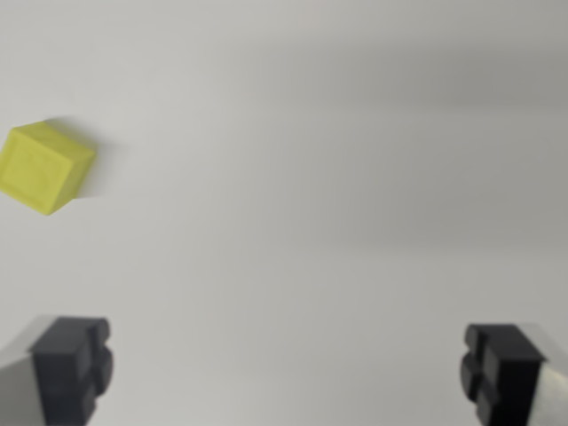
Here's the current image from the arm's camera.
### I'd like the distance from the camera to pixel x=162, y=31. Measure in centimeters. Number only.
39.1

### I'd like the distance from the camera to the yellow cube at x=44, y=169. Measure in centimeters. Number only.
37.0

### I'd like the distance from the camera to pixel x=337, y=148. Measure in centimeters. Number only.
42.6

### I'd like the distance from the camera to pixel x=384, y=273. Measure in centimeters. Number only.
46.3

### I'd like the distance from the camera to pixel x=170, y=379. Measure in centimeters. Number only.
48.7

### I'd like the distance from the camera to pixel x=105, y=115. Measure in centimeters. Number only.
40.9

